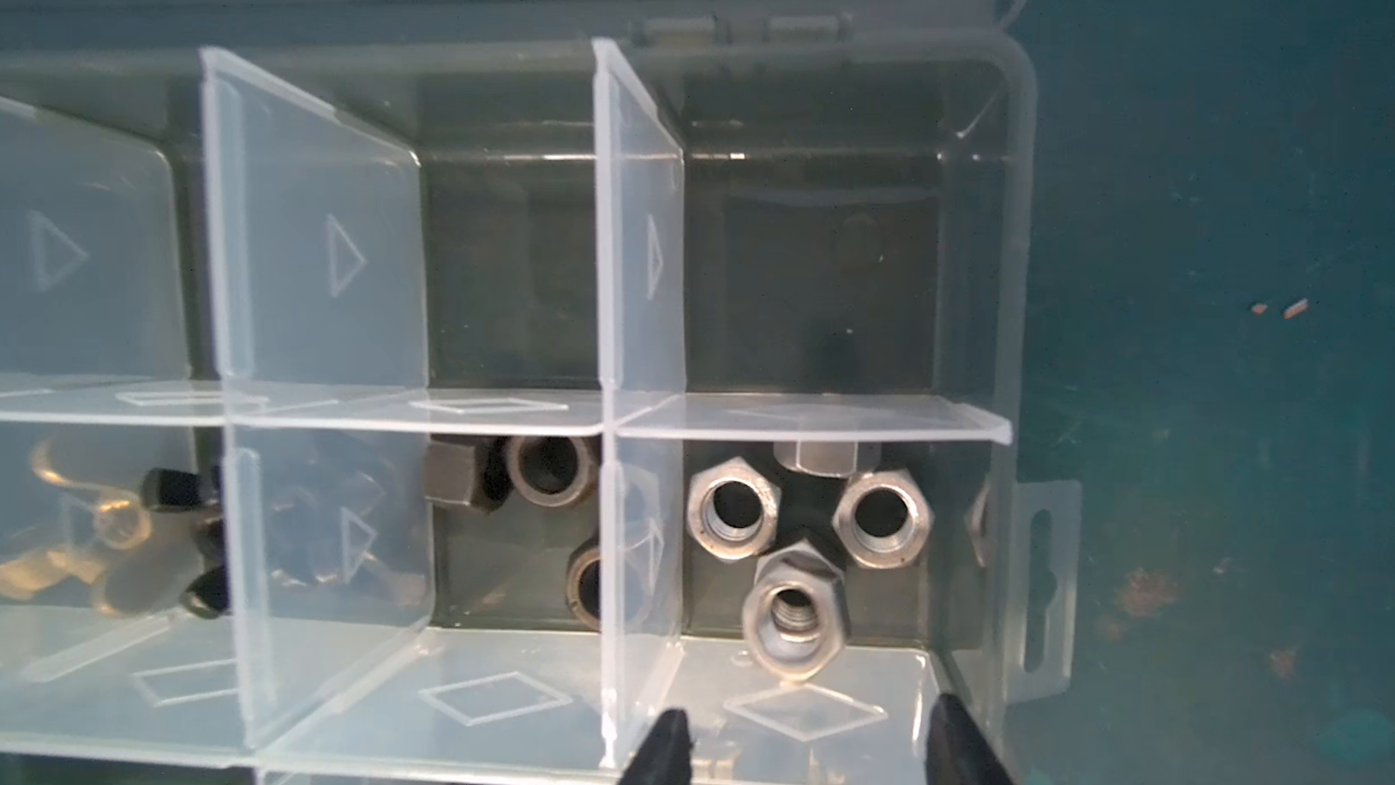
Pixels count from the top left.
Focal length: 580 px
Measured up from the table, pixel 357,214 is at two centimetres.
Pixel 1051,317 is zero centimetres above the table.
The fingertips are seven centimetres off the table.
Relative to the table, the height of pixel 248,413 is five centimetres.
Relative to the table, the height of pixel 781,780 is five centimetres.
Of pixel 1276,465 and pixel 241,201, pixel 1276,465 is lower.
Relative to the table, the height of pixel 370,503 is two centimetres.
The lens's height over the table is sixteen centimetres.
